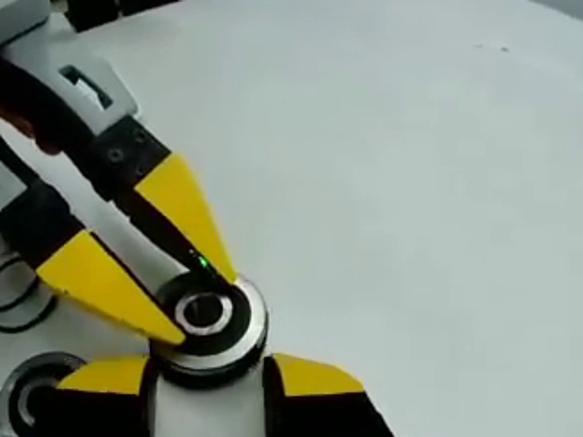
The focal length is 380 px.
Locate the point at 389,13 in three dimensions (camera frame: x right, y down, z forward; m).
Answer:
(0.152, -0.279, 0.466)

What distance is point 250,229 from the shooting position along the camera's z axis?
0.589 ft

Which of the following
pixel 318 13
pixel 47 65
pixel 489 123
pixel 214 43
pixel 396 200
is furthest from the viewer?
pixel 318 13

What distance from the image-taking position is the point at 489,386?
0.123 metres

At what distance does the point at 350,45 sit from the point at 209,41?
0.507 ft

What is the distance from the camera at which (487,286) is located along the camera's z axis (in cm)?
15.6

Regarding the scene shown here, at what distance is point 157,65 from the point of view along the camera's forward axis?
330 mm

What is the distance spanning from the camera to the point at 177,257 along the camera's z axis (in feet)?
0.429

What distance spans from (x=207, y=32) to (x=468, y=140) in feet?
1.048

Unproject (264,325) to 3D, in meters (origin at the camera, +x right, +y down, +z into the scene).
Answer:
(-0.008, 0.036, 0.125)

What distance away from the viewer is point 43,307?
0.140m

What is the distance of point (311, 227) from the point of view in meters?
0.182

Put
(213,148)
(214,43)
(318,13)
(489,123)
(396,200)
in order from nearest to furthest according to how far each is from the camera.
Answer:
1. (396,200)
2. (213,148)
3. (489,123)
4. (214,43)
5. (318,13)

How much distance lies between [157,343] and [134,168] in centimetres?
6.0

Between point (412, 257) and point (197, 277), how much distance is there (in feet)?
0.319

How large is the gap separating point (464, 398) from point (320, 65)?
0.289 metres

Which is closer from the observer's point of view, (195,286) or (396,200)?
(195,286)

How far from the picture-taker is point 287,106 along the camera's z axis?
10.42 inches

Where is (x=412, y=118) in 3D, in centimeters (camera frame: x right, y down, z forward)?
(9.0, -6.8, 25.6)

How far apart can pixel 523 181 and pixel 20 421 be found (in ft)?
0.906

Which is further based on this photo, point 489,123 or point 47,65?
point 489,123

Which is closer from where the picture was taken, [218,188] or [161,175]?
[161,175]

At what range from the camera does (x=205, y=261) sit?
0.124 m
